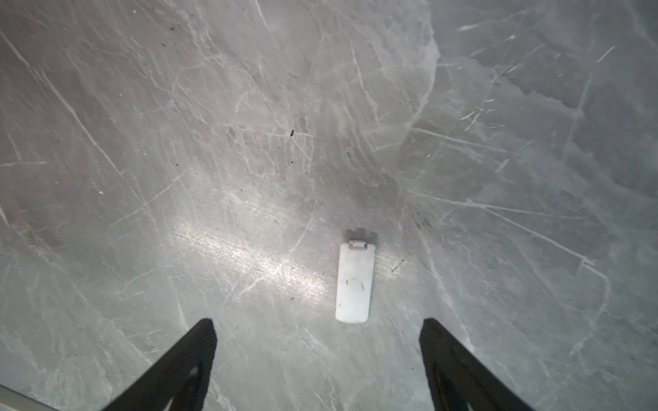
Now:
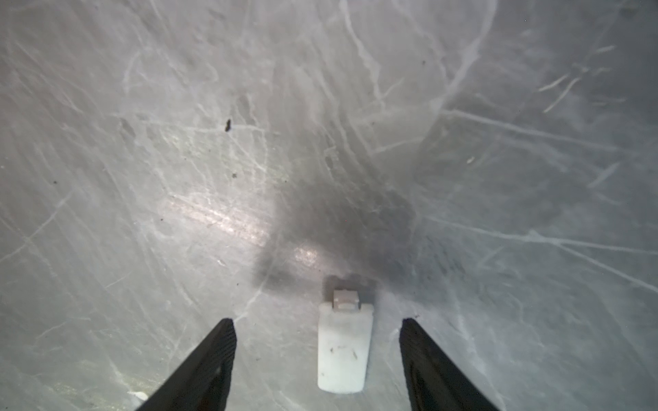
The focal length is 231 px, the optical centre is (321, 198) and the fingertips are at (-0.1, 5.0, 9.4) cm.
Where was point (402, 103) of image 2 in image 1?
[390, 124]
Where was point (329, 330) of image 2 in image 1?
[346, 264]
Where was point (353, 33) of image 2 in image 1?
[364, 88]
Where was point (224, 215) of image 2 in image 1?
[282, 187]
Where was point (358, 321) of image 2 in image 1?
[365, 257]
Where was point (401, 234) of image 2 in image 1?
[391, 201]
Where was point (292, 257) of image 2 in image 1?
[323, 216]
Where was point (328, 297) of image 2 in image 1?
[345, 241]
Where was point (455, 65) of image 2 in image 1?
[416, 105]
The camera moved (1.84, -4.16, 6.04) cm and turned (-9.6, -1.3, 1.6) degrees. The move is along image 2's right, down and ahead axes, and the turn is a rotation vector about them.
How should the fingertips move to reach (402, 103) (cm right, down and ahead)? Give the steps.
In image 1: (390, 124)
Lens distortion: small
With the camera's turn undone = (390, 124) rotated by (9.6, 1.3, -1.6) degrees = (398, 76)
Disparity in y = 76 - 103 = -27 px
Pixels from centre = 76 - 198 = -122 px
Depth = (focal length × move down - pixels from centre × move ahead) / disparity = (231 × (-4.16) - (-122) × 6.04) / (-27) = (-960.96 - (-736.88)) / (-27) = -224.08 / (-27) = 8.3 cm
Right of the camera ≈ 2.9 cm
Down from the camera ≈ -3.2 cm
From the fingertips = (right, down, depth) - fingertips = (2.9, -3.2, 8.3) - (-0.1, 5.0, 9.4) = (3.0, -8.2, -1.1) cm
Between the fingers? no
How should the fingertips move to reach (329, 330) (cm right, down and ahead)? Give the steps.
In image 1: (346, 264)
Lens distortion: small
With the camera's turn undone = (346, 264) rotated by (9.6, 1.3, -1.6) degrees = (352, 223)
Disparity in y = 223 - 330 = -107 px
Pixels from centre = 223 - 198 = 25 px
Depth = (focal length × move down - pixels from centre × move ahead) / disparity = (231 × (-4.16) - 25 × 6.04) / (-107) = (-960.96 - 151) / (-107) = -1111.96 / (-107) = 10.4 cm
Right of the camera ≈ 0.4 cm
Down from the camera ≈ 5.6 cm
From the fingertips = (right, down, depth) - fingertips = (0.4, 5.6, 10.4) - (-0.1, 5.0, 9.4) = (0.5, 0.6, 1.0) cm
Between the fingers? maybe
